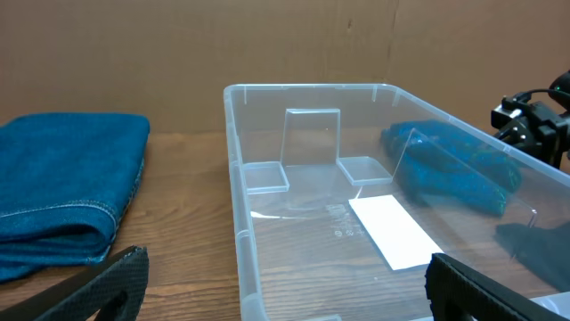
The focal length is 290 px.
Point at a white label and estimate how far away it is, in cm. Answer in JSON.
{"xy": [406, 245], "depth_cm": 34.1}
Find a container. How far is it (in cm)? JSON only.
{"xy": [333, 144], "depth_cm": 48.6}
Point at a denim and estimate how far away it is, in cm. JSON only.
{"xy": [72, 154], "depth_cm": 38.3}
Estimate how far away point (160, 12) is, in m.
0.49
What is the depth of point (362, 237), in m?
0.35
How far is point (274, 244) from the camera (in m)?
0.33
